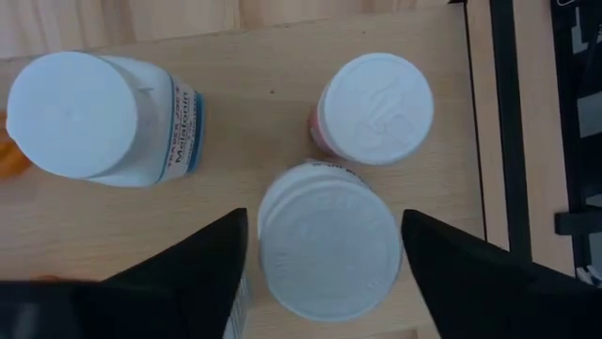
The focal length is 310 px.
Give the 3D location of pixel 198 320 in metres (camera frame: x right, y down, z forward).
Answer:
(-0.023, 0.032, 0.066)

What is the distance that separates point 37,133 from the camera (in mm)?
96

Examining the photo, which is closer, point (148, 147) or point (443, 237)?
point (443, 237)

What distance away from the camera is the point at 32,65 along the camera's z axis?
9.3 centimetres

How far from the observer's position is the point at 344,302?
0.09 metres

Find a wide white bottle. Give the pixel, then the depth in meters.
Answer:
[328,239], 0.093 meters

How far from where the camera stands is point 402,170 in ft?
0.62

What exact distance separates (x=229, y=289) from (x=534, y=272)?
0.07 metres

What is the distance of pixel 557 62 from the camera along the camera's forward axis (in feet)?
1.13

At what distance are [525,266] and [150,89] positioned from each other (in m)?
0.12

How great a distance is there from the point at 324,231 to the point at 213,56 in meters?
0.14

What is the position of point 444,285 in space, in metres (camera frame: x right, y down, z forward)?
(0.039, 0.031, 0.082)

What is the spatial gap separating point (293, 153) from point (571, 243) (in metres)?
0.38

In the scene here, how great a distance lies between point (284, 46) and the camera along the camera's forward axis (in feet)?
0.60

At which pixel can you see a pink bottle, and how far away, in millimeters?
(377, 107), 113 millimeters

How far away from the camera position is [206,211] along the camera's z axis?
0.601ft

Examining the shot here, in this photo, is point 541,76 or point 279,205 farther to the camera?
point 541,76

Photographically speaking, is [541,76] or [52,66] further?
[541,76]

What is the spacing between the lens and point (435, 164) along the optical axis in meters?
0.19

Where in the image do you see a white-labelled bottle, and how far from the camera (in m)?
[94,119], 0.100 m
